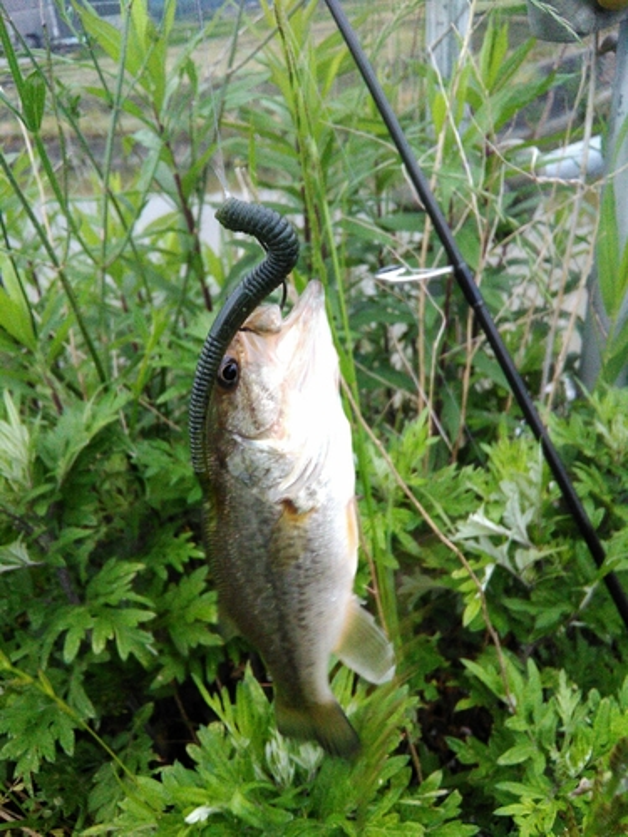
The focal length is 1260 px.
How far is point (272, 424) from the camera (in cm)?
67.8
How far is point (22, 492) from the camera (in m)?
0.883
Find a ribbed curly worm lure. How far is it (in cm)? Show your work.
Position in the image: (240, 305)
Edges: (193, 466), (270, 211)
Apparent size = √((270 − 193)² + (466 − 211)²) = 266 px
Actual size ≈ 12.5 cm
Depth = focal length × actual size ÷ apparent size = 1260 × 12.5 ÷ 266 = 59.2 cm
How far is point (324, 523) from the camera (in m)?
0.681
